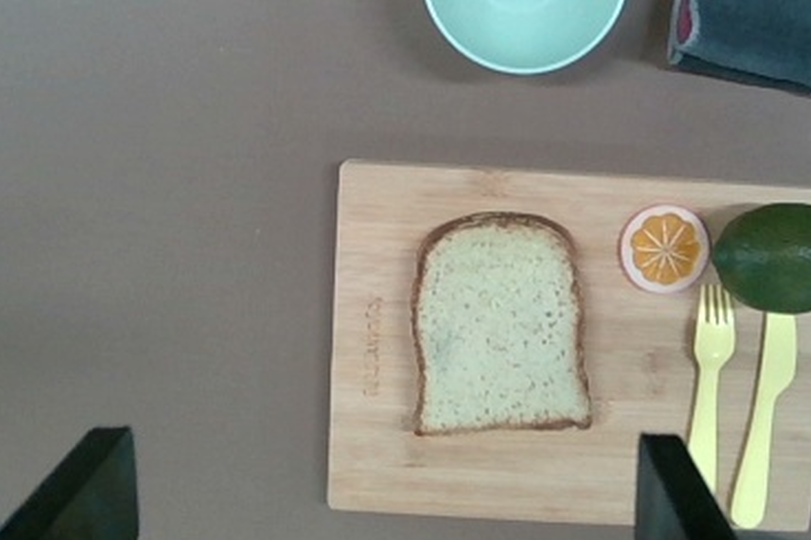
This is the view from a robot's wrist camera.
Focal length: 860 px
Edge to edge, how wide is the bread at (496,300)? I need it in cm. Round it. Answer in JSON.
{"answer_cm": 11}
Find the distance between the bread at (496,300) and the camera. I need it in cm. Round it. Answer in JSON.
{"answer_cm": 55}
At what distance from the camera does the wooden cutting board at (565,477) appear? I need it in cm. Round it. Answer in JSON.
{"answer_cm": 57}
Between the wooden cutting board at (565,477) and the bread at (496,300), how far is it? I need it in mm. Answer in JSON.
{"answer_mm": 134}
